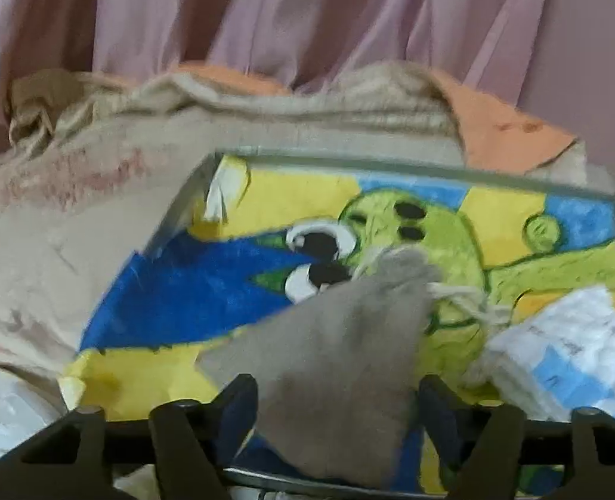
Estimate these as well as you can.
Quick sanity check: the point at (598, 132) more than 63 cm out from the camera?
no
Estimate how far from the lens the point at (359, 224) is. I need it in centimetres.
I'd say 33.2 cm.
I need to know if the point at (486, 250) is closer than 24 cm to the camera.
no
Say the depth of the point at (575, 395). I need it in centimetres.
The point at (575, 395) sits about 17.8 cm away.
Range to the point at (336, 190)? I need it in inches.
That's 13.9 in.
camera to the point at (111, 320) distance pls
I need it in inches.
The depth is 9.1 in.
